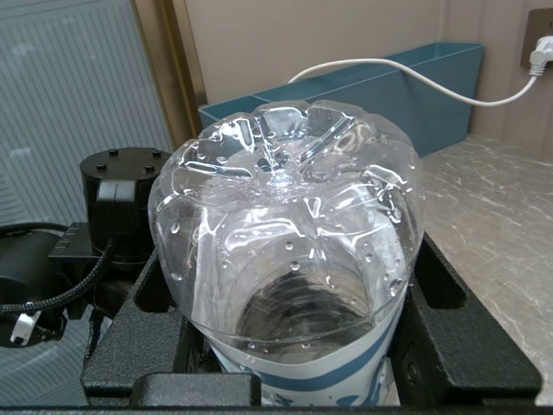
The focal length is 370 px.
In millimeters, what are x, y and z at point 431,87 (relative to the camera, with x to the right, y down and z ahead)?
(266, -208, 663)

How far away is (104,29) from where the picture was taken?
538 mm

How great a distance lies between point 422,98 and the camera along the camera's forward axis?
66.5cm

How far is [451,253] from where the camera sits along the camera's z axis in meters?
0.476

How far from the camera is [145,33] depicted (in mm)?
556

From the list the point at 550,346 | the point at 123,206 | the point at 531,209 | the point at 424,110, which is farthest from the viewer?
the point at 424,110

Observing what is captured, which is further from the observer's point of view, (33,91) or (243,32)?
(243,32)

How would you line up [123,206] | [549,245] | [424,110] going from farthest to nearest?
[424,110]
[549,245]
[123,206]

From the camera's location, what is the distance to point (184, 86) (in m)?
0.606

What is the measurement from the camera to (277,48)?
641 mm

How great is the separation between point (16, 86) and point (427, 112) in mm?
666

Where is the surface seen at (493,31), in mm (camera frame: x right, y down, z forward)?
(385, -313, 685)

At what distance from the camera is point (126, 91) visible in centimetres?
58.7

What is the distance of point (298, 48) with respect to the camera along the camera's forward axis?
25.95 inches

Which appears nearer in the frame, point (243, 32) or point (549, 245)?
point (549, 245)

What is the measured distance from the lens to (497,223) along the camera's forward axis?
0.520 meters

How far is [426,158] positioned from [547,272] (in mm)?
327

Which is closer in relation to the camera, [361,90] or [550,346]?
[550,346]

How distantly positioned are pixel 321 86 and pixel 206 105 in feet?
0.768

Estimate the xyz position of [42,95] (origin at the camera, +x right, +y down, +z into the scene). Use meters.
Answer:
(-0.348, -0.166, 0.532)

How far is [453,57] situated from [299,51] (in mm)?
269

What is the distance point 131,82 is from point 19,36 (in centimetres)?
15.8

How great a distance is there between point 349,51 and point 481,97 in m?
0.274
